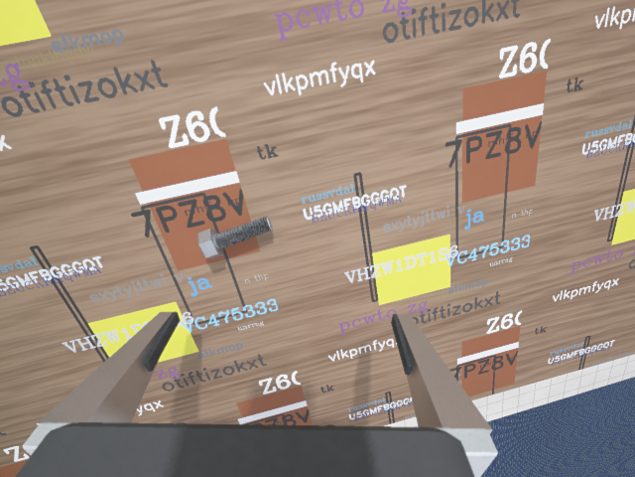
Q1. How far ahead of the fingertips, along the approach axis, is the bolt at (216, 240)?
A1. 2.5 centimetres

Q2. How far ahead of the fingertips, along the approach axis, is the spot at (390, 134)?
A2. 5.5 centimetres

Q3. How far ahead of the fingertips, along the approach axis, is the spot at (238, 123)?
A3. 4.6 centimetres

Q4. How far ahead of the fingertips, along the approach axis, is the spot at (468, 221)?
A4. 5.5 centimetres

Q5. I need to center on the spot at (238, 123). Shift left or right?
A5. Left

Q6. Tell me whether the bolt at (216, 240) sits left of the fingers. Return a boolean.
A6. True

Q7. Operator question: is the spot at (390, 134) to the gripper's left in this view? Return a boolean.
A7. False

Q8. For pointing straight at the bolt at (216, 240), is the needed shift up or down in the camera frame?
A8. Up

